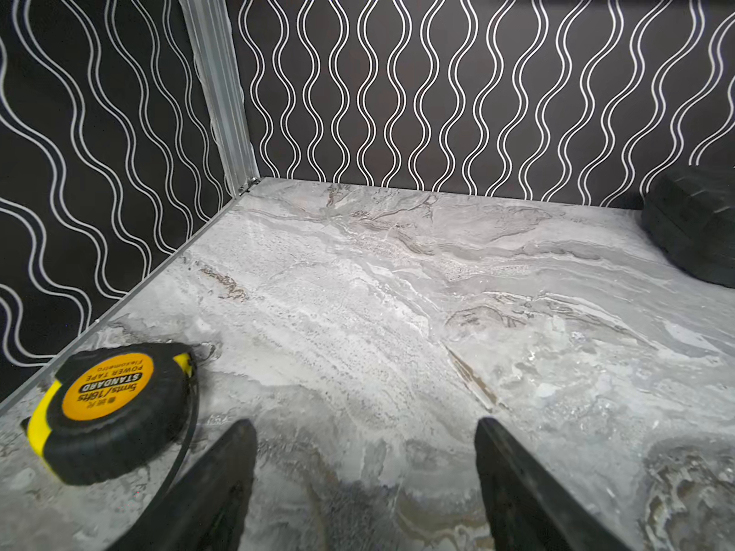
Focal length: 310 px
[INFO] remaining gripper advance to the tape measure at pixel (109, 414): 41 millimeters
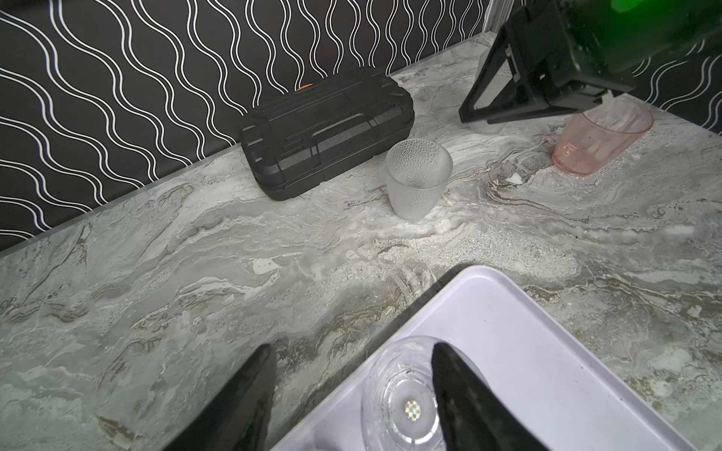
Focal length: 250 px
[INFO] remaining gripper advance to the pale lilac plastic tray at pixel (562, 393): 69 millimeters
